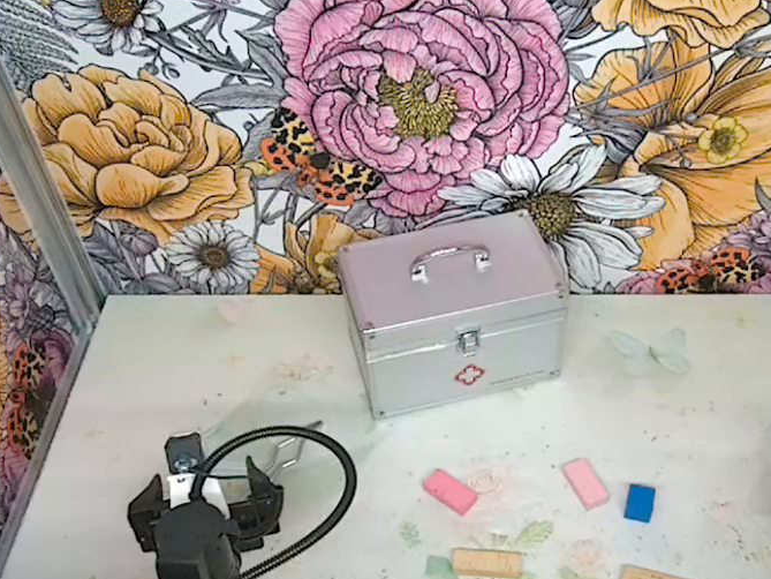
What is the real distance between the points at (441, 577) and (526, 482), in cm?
15.7
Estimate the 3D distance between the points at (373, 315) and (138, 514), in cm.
33.0
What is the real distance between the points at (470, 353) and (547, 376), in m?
0.14
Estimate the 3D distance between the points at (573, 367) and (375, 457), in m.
0.29
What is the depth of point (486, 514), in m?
1.01
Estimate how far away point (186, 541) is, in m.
0.72
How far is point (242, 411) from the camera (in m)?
1.11
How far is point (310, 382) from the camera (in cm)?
113.9
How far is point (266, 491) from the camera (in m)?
0.88
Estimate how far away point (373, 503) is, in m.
1.02
